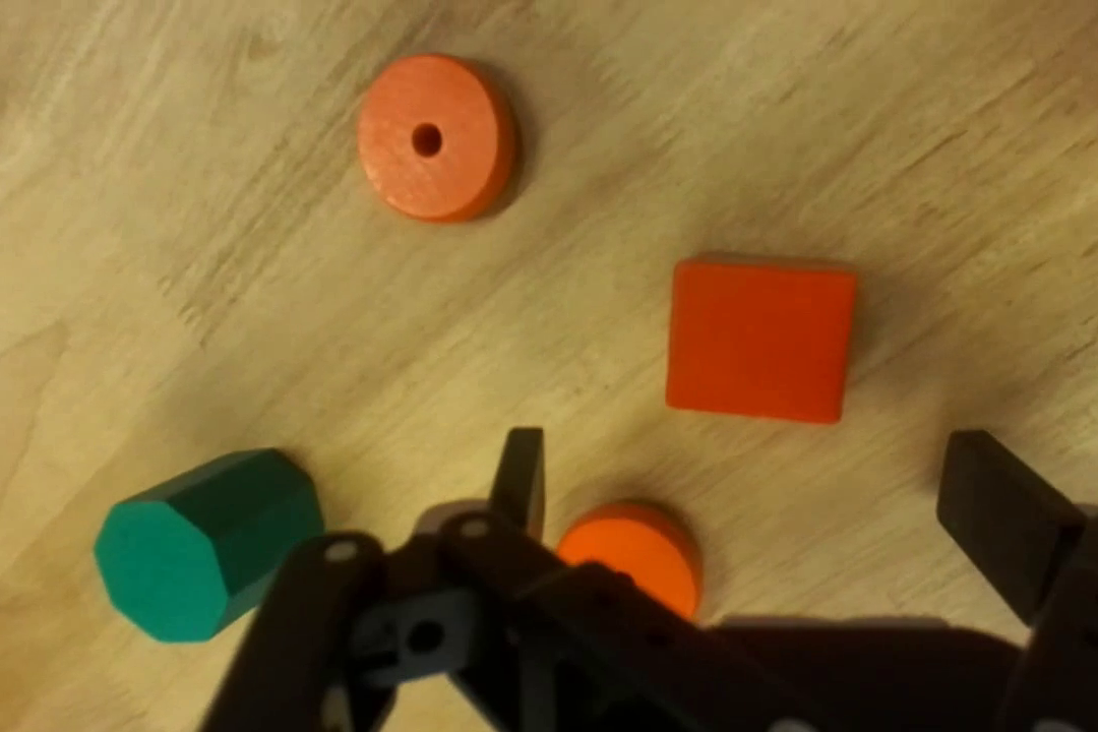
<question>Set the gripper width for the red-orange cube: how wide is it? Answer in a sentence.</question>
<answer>My estimate is 32 mm.</answer>
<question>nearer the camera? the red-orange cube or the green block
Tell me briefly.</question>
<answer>The red-orange cube, it seems.</answer>
